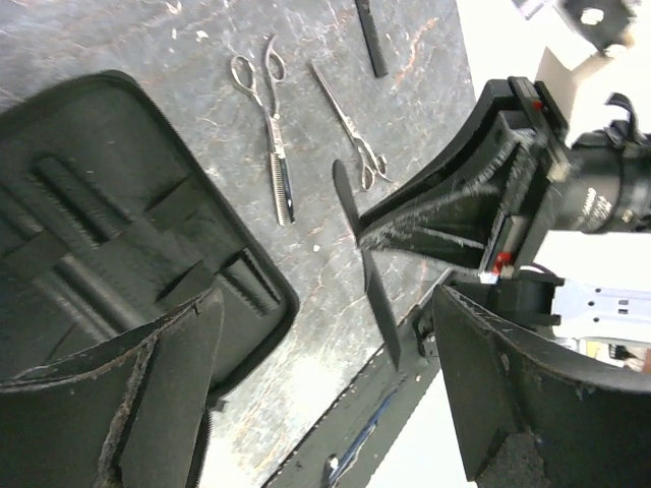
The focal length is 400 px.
At what distance from the camera does pixel (186, 258) appear, in centimeters? Roughly is fine. Say it as you would aloud.
=> twenty-seven centimetres
If you measured straight from pixel (440, 62) to pixel (167, 62) with a ruler, what would you get, in centimeters? Roughly is fine. Say it as you would aloud.
=> forty-four centimetres
Find the distance between pixel (391, 33) and the camera. Answer in centimeters. Roughly is fine. Say it as you would aloud.
=> forty-nine centimetres
What's the straight distance from pixel (318, 16) over to pixel (601, 214), in centimeters? Roughly is fine. Say it as you would aloud.
=> thirty-two centimetres
nearer the camera? pixel (125, 96) or pixel (167, 62)
=> pixel (125, 96)
